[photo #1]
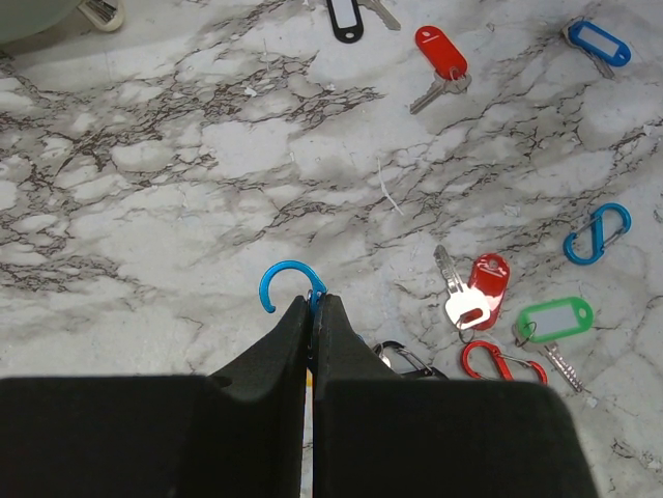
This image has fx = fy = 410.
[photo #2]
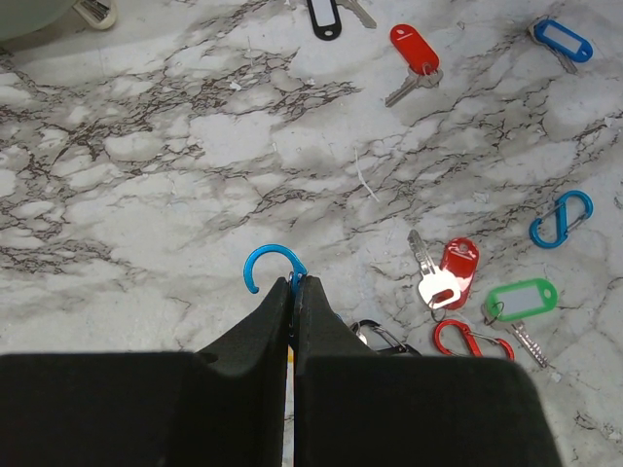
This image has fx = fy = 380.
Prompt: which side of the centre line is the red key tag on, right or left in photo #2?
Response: Right

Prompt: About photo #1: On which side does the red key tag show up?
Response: Right

